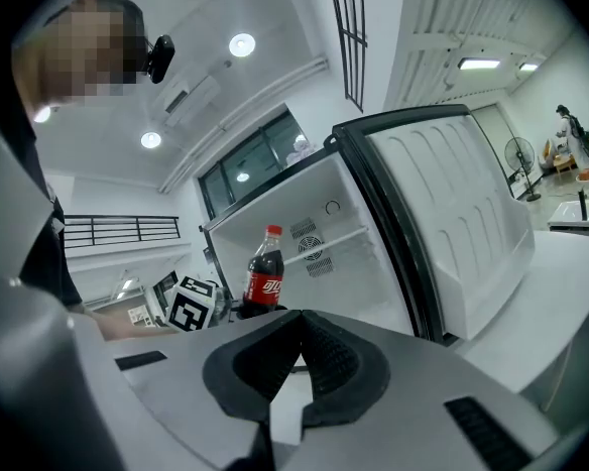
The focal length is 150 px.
Q1. Can you tell me whether point [326, 241] or point [441, 250] is closer to the camera?
A1. I'd say point [441, 250].

Q2. Can you tell me whether point [211, 237] or point [284, 122] is closer to the camera?
A2. I'd say point [211, 237].

Q3. Can you tell me whether point [343, 111] or point [297, 266] is closer to the camera?
A3. I'd say point [297, 266].

Q4. Please tell me the depth of point [221, 242] as seen from the camera.
A4. Depth: 41.2 centimeters.

